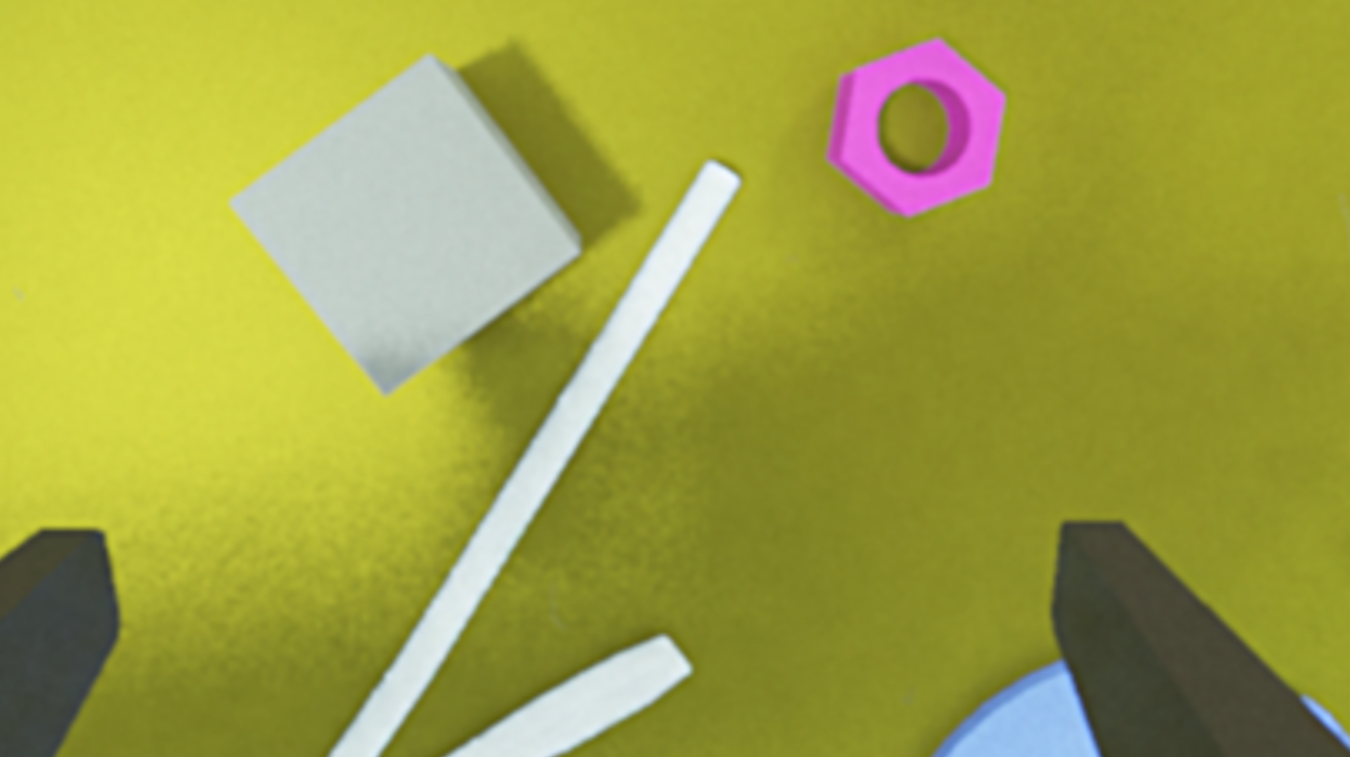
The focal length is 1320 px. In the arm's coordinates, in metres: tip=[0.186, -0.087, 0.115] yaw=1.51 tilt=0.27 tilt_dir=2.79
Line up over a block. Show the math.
Block: at (408, 225)
Where the gripper would land: (584, 398)
Gap right in the image ≈ -0.025 m
Gap up in the image ≈ 0.032 m
Image right, in the arm's axes = (cos(yaw), sin(yaw)) = (cos(1.51), sin(1.51)) = (0.061, 0.998)
Image up, in the arm's axes = (-sin(yaw), cos(yaw)) = (-0.998, 0.061)
Move = gap right * image right + gap up * image up = -0.025 * (0.061, 0.998) + 0.032 * (-0.998, 0.061) = (-0.033, -0.023) m
New position = tip + move = (0.186, -0.087) + (-0.033, -0.023) = (0.153, -0.110) m
Distance to move = sqrt((-0.033)^2 + (-0.023)^2) = 0.040 m
Lined up before moving (within 0.02 m)? 0.040 >= 0.02, so no
